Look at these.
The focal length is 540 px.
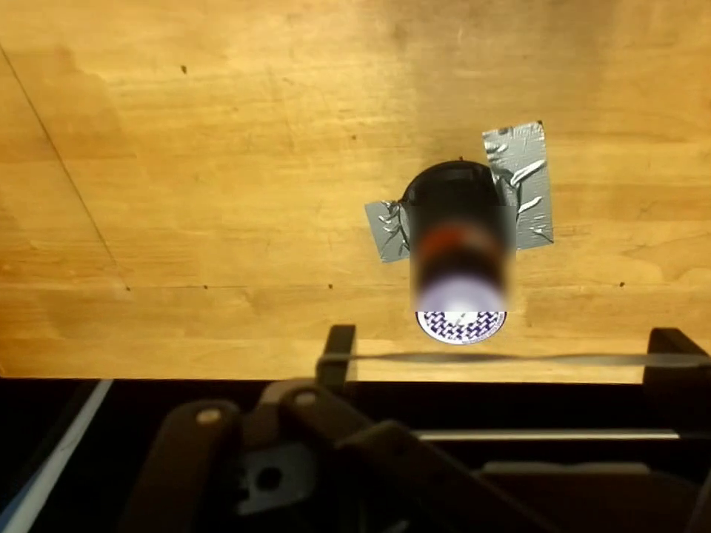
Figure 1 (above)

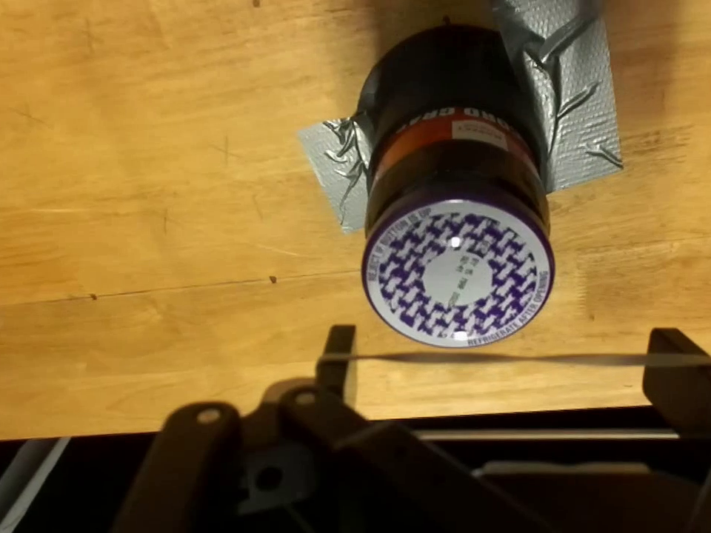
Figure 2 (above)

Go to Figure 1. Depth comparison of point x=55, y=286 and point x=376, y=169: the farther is point x=55, y=286.
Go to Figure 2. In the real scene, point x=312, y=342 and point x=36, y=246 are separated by 19.8 cm, point to point.
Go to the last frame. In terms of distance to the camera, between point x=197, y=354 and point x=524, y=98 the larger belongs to point x=197, y=354.
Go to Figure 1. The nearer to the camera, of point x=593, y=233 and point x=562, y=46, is point x=562, y=46.
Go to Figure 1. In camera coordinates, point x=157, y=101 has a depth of 47.3 cm.
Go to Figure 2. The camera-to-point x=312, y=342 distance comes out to 40.9 cm.
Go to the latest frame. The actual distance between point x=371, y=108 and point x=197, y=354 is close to 24.8 cm.
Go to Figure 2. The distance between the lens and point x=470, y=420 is 44.7 cm.
